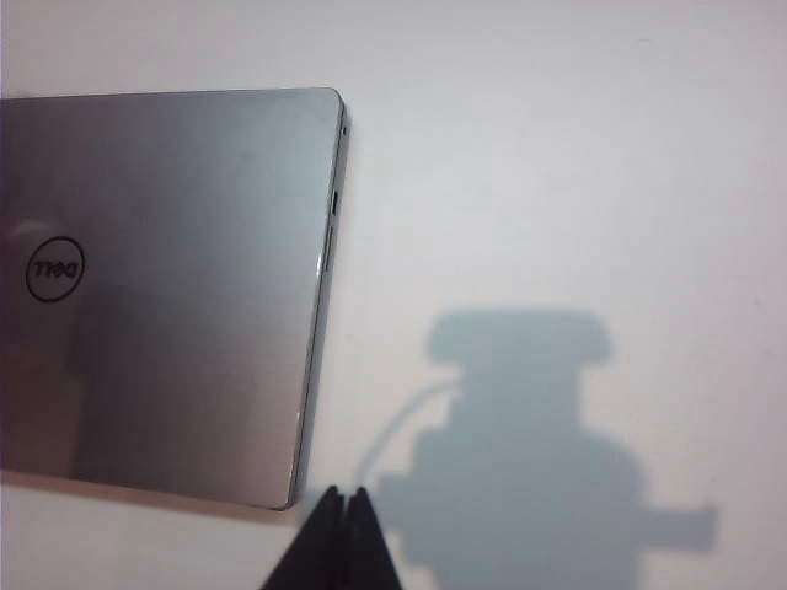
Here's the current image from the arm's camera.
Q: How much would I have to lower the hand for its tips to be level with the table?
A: The fingertips are 0.191m off the table.
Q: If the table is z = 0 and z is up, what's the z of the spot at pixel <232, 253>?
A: Relative to the table, the height of the spot at pixel <232, 253> is 0.020m.
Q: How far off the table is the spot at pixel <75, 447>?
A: The spot at pixel <75, 447> is 0.019m above the table.
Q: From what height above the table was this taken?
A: The lens's height over the table is 0.289m.
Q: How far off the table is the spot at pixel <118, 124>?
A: Relative to the table, the height of the spot at pixel <118, 124> is 0.022m.
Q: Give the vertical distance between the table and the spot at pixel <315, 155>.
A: Relative to the table, the height of the spot at pixel <315, 155> is 0.021m.
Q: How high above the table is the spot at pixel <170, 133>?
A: The spot at pixel <170, 133> is 0.021m above the table.
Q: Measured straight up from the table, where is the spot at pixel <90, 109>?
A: Relative to the table, the height of the spot at pixel <90, 109> is 0.022m.
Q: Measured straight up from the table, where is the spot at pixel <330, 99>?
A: The spot at pixel <330, 99> is 0.021m above the table.
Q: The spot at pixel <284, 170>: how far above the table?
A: The spot at pixel <284, 170> is 0.021m above the table.
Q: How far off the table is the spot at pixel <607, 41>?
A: Relative to the table, the height of the spot at pixel <607, 41> is 0.000m.
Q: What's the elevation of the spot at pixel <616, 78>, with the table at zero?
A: Measured up from the table, the spot at pixel <616, 78> is at 0.000m.
